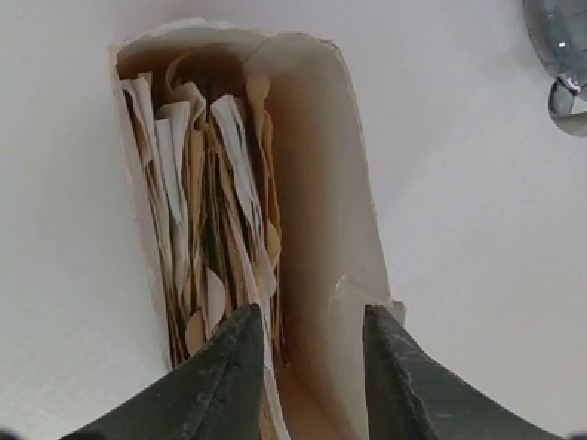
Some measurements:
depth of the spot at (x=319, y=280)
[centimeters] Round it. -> ~19 centimeters
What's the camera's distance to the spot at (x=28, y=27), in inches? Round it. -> ~10 inches
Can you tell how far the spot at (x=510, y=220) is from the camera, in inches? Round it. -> ~13 inches
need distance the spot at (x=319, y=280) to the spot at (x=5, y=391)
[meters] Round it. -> ~0.16 meters
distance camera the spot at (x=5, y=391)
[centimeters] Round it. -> ~27 centimeters
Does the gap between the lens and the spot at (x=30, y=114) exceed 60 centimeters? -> Nope
